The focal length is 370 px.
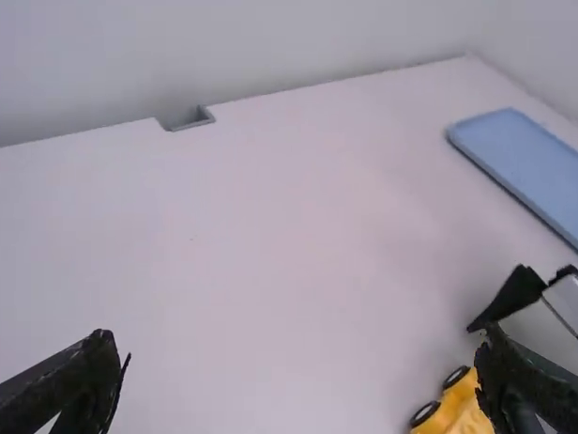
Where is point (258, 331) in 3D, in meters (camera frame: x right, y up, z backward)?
(-0.024, -0.090, -0.289)

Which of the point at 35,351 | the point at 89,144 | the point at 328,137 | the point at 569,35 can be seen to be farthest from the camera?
the point at 569,35

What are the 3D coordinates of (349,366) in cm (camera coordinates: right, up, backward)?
(4.8, -12.0, -29.0)

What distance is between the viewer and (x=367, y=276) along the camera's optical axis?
354mm

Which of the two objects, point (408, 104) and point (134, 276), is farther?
point (408, 104)

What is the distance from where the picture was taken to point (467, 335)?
1.123 ft

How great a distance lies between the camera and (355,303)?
330mm

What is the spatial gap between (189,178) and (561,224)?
1.635 ft

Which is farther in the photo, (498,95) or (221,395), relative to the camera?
(498,95)

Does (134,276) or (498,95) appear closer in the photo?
(134,276)

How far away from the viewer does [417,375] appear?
30.2cm

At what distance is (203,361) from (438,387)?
194 millimetres

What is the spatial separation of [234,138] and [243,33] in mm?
132

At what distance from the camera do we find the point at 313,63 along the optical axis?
0.572m

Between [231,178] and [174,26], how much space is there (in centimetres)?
16.8

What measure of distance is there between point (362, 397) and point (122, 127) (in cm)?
35.5

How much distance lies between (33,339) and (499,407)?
0.892 feet

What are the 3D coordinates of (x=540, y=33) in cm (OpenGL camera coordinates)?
(52.2, 38.0, -74.7)

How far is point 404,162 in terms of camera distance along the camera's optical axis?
50.1 centimetres

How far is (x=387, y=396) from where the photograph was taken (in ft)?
0.928

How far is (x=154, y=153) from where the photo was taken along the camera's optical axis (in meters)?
0.384

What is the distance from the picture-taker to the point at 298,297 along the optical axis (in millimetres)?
319

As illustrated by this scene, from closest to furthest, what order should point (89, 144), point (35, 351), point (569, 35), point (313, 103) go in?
point (35, 351) → point (89, 144) → point (313, 103) → point (569, 35)
